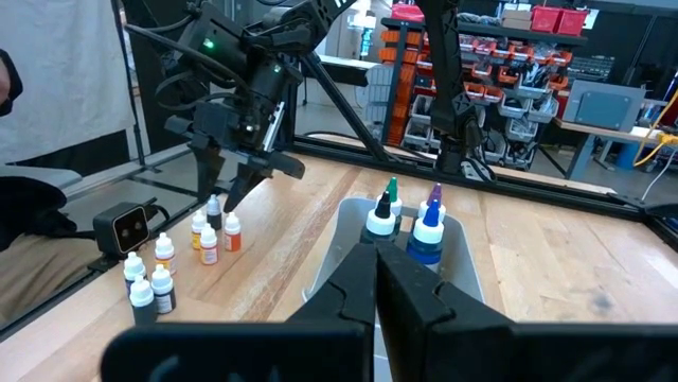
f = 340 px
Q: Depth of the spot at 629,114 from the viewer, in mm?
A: 1896 mm
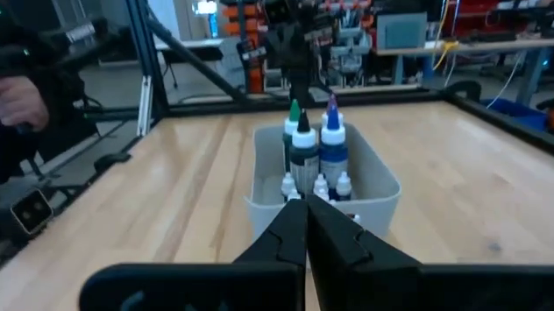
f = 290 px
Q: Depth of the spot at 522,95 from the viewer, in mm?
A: 2519 mm
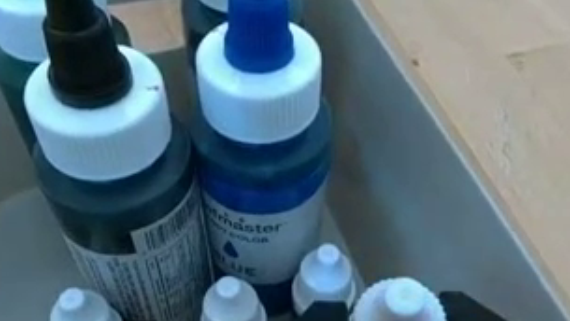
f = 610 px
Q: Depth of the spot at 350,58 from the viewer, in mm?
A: 177 mm
